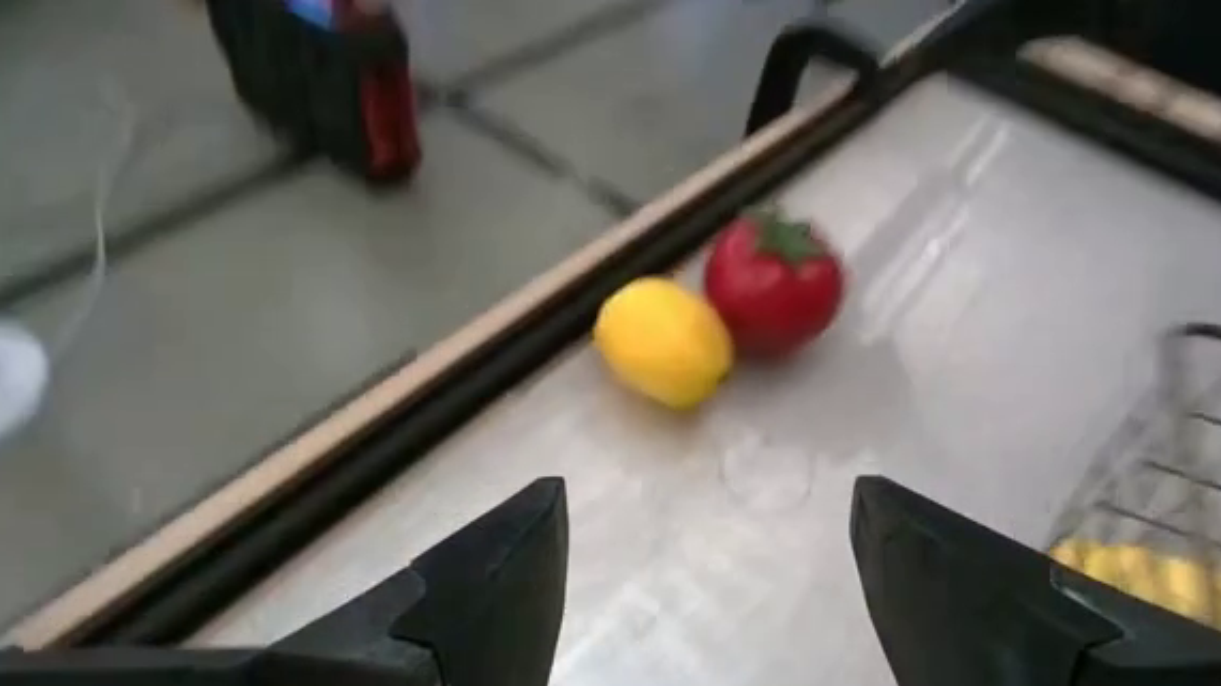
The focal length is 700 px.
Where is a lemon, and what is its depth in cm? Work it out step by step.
Location: (661, 334)
Edge pixels: (602, 310), (726, 372)
Size in the image = sqrt((726 - 602)**2 + (372 - 310)**2) = 139 px
Physical size ~ 6.3 cm
Distance = focal length * physical size / size in the image = 700 * 6.3 / 139 = 31.7 cm
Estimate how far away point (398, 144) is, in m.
1.611
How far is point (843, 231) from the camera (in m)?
0.444
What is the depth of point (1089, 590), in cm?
6.8
